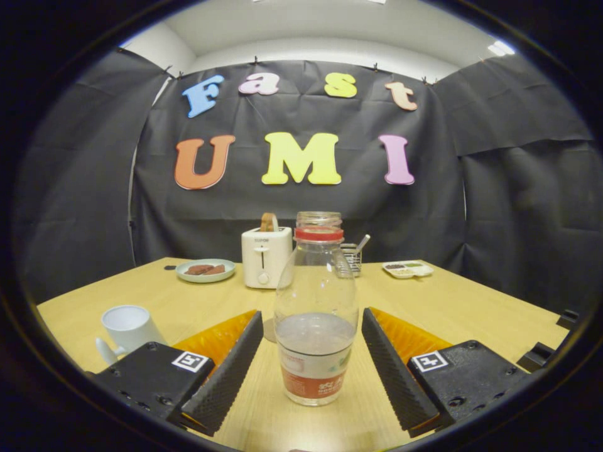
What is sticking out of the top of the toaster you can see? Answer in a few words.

A slice of bread

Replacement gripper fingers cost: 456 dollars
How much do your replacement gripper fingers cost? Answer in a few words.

456 dollars

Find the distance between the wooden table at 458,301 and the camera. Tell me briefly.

Looks like 12.9 in.

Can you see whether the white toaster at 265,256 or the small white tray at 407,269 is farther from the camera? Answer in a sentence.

The small white tray is deeper.

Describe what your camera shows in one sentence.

A gripper with two orange-and-black fingers is around a clear bottle of cloudy liquid on a wooden table, with a mug, a toaster and plates nearby and colourful letters on a black curtain behind.

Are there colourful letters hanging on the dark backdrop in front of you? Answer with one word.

Yes

